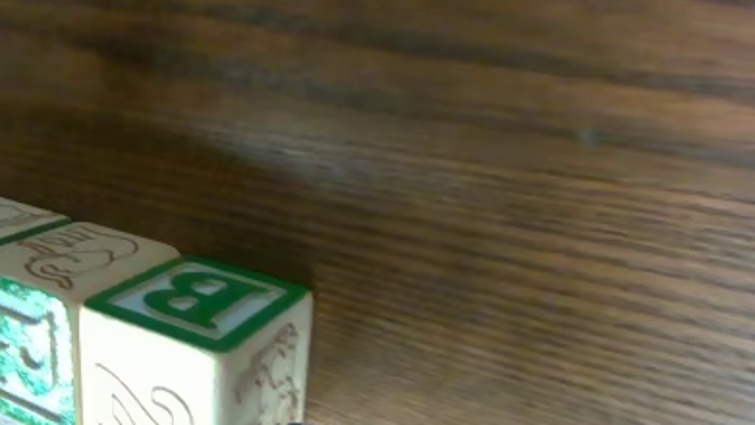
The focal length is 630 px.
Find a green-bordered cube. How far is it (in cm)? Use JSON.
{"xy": [195, 333], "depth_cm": 9.7}
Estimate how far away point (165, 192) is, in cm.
12.8
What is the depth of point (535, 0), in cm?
8.9
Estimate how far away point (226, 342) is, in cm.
9.6
